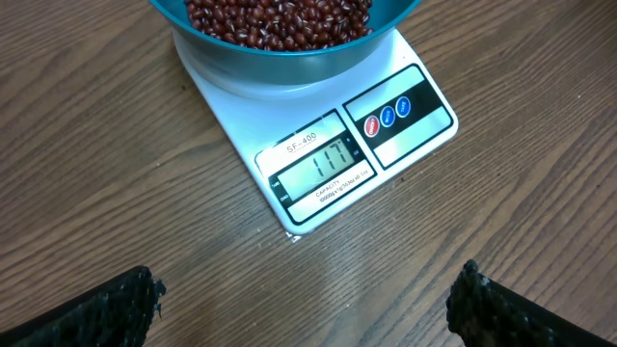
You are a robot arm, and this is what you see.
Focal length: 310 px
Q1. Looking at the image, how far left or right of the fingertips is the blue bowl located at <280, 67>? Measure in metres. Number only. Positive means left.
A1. +0.014

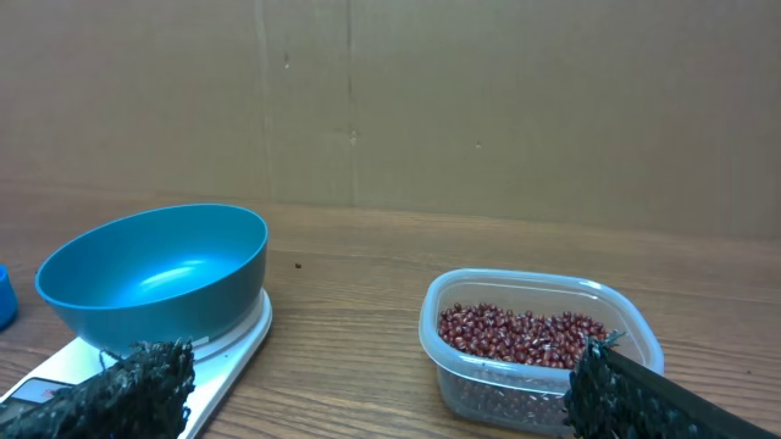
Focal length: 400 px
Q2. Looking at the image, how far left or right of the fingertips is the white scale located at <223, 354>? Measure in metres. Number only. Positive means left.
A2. +0.134

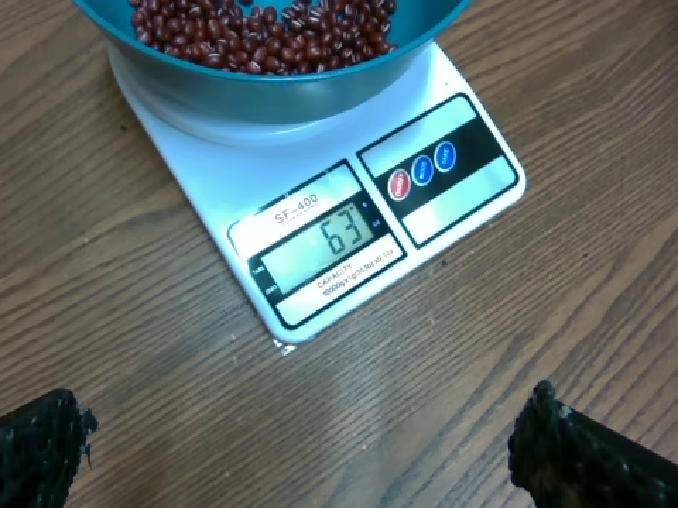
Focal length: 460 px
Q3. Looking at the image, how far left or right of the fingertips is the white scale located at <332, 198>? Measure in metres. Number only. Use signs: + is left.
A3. -0.012

